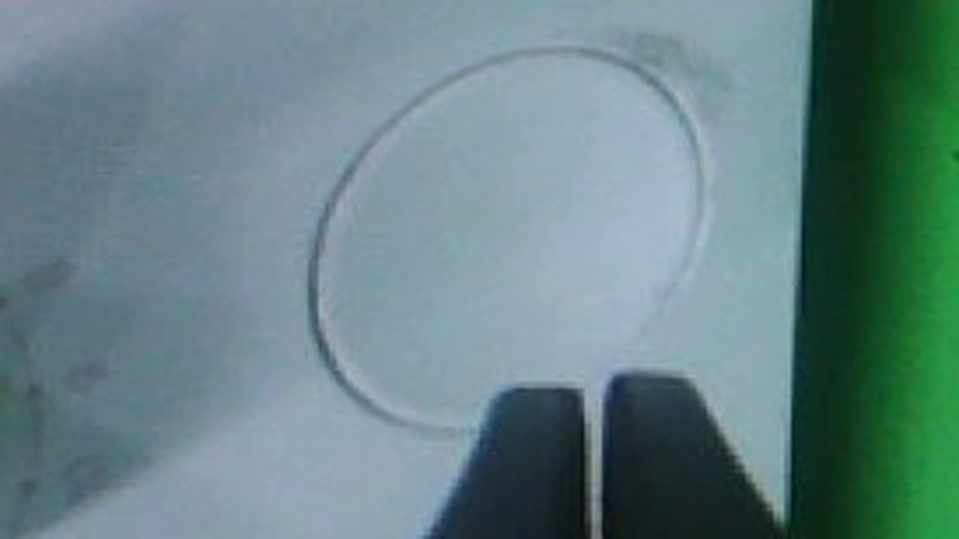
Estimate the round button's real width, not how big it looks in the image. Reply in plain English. 3.4cm or so.
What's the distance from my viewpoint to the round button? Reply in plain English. 13.7cm.
